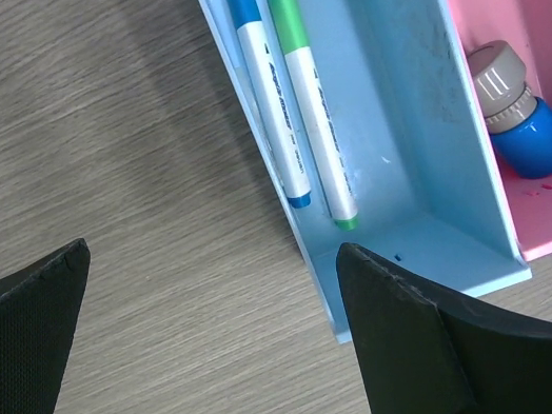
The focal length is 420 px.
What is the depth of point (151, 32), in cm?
20.5
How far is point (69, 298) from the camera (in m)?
0.130
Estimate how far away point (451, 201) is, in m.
0.186
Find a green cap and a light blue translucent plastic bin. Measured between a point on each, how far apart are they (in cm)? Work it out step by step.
Green cap: at (282, 2), depth ≈ 19.0 cm
Light blue translucent plastic bin: at (434, 216), depth ≈ 21.0 cm
Gap across the image ≈ 12.8 cm
Depth gap = 21.0 - 19.0 = 2.0 cm
Straight-line distance = √(gap across the image² + depth gap²) = √(12.8² + 2.0²) = 13.0 cm
